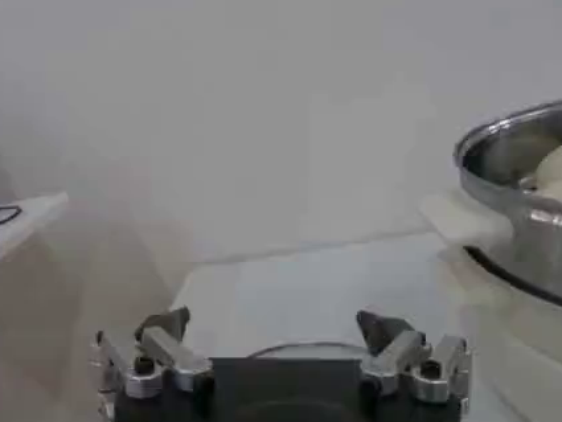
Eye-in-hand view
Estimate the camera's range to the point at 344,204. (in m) Roughly 0.732m
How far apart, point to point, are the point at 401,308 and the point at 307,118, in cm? Roughly 31.3cm
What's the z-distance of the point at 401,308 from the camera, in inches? Roughly 22.3in
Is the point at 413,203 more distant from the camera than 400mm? Yep
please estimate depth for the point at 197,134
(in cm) Roughly 71.1cm
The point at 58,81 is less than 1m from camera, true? Yep
